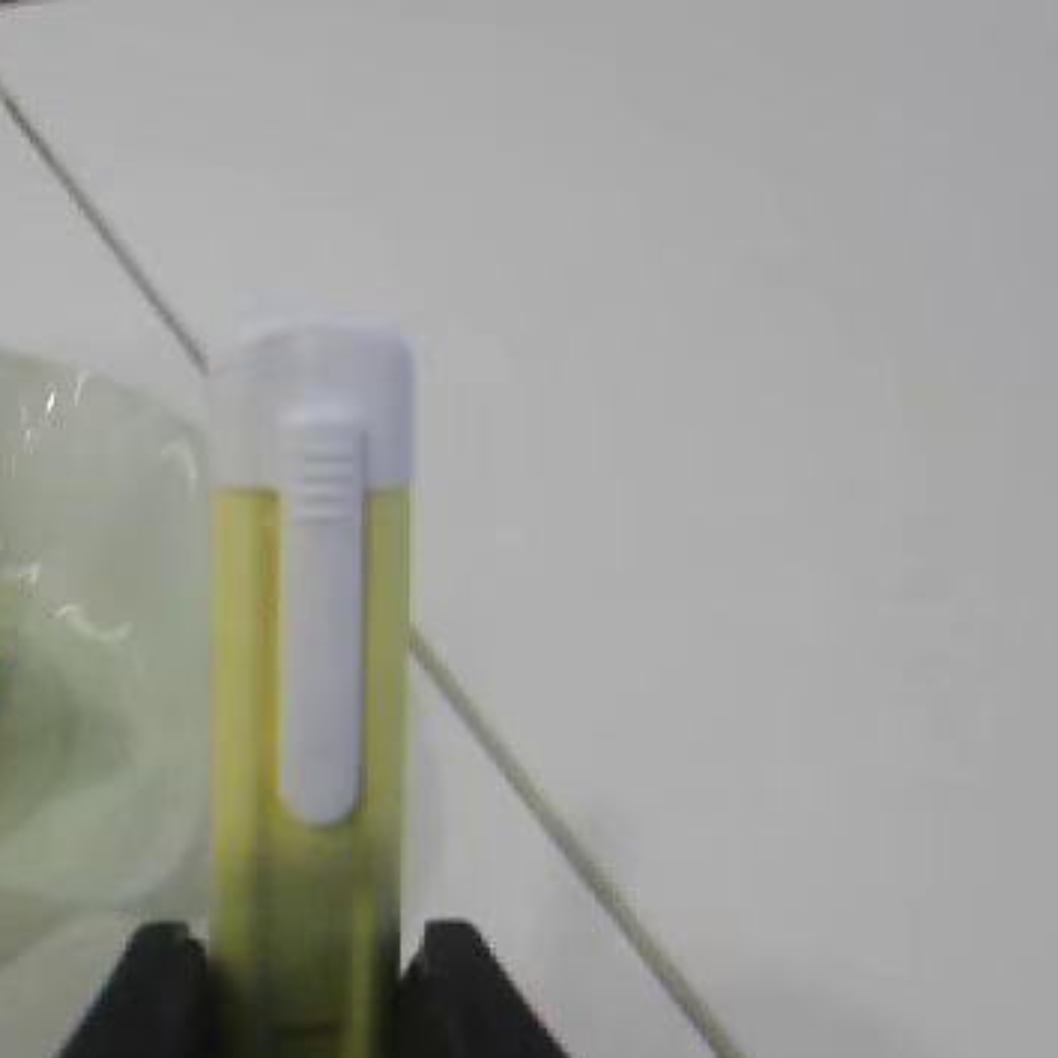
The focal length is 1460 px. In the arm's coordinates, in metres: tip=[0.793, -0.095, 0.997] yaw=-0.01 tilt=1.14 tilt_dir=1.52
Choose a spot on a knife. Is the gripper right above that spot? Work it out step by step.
Knife: pixel (306, 748)
Where the gripper would land: (297, 967)
Error right in the image ≈ -0.002 m
Error up in the image ≈ 0.004 m
Image right, in the arm's axes = (cos(yaw), sin(yaw)) = (cos(-0.01), sin(-0.01)) = (1.000, -0.010)
Image up, in the arm's axes = (-sin(yaw), cos(yaw)) = (0.010, 1.000)
Move = error right × image right + error up × image up = -0.002 × (1.000, -0.010) + 0.004 × (0.010, 1.000) = (-0.002, 0.004) m
Target = tip + move = (0.793, -0.095) + (-0.002, 0.004) = (0.791, -0.091) m
Length of the move = √((-0.002)² + 0.004²) = 0.004 m
Lined up (within 0.02 m)? 0.004 < 0.02, so yes
